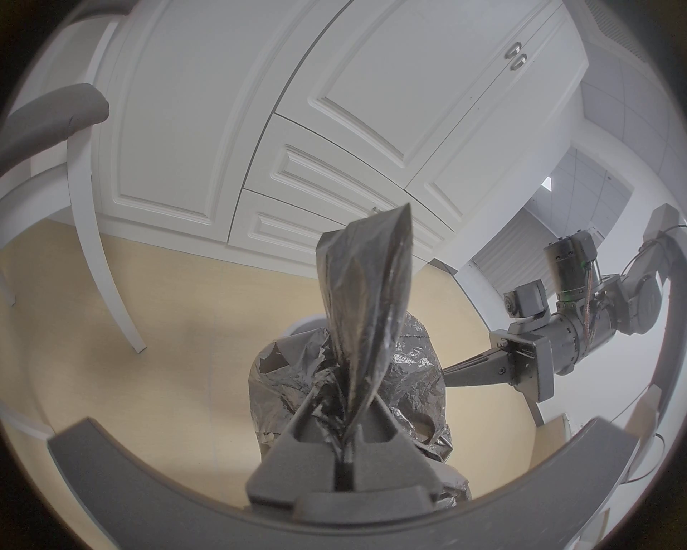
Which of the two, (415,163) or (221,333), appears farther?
(415,163)

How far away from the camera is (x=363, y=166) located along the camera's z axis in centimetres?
42.0

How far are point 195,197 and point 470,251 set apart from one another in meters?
2.500

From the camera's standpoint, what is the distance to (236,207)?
412mm

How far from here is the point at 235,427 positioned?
10.83 inches

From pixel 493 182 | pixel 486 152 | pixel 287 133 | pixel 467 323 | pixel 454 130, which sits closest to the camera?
pixel 287 133

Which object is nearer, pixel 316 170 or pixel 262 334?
pixel 316 170

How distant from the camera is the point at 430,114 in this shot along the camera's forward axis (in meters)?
0.344

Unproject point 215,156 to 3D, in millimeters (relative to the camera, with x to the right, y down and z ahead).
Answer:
(-274, -256, 305)

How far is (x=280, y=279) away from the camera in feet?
2.042

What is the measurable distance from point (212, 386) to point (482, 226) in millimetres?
2352

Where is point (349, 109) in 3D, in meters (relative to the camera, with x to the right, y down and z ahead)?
(0.013, -0.353, 0.312)

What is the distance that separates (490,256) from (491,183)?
4079 millimetres

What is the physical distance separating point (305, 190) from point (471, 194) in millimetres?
608

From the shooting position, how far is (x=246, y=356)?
396 millimetres

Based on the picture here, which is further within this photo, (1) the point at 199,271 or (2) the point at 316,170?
(1) the point at 199,271

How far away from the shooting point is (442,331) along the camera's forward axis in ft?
3.413

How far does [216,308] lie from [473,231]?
87.52 inches

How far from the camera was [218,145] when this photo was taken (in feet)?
0.956

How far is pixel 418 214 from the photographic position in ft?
1.928

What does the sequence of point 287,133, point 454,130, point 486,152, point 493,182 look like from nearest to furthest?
point 287,133 < point 454,130 < point 486,152 < point 493,182

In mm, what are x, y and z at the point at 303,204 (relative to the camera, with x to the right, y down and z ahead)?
(-105, -186, 462)

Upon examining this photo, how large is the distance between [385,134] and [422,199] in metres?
0.253
